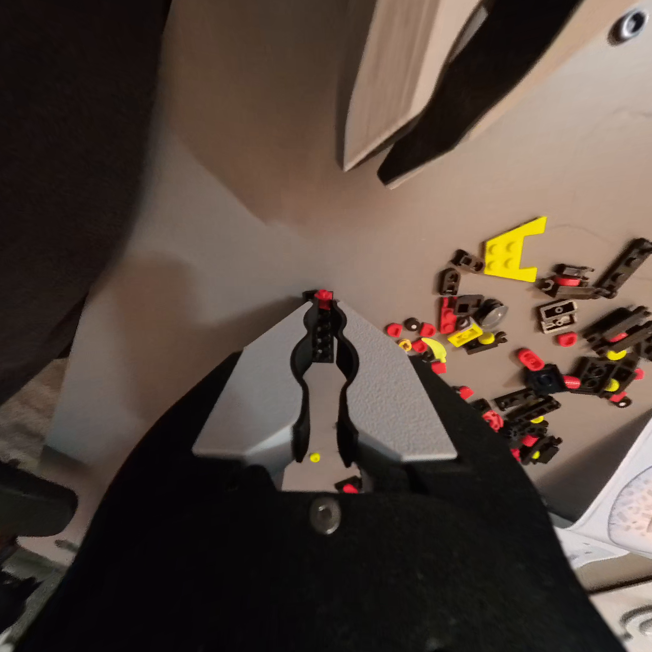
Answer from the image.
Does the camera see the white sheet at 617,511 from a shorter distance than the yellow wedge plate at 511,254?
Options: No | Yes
No
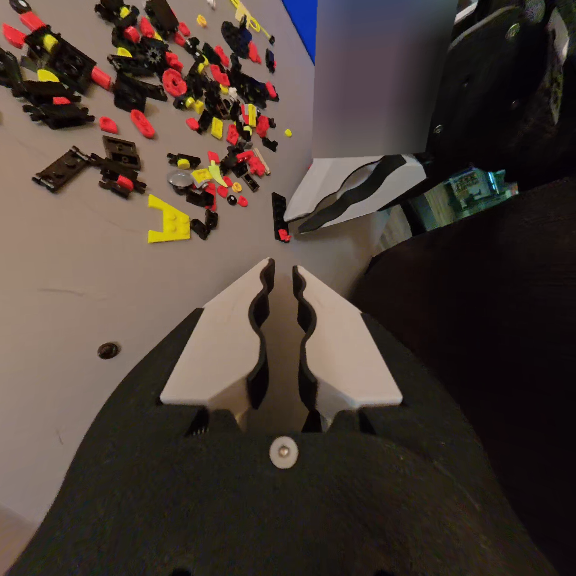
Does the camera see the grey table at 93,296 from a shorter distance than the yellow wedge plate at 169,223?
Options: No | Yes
Yes
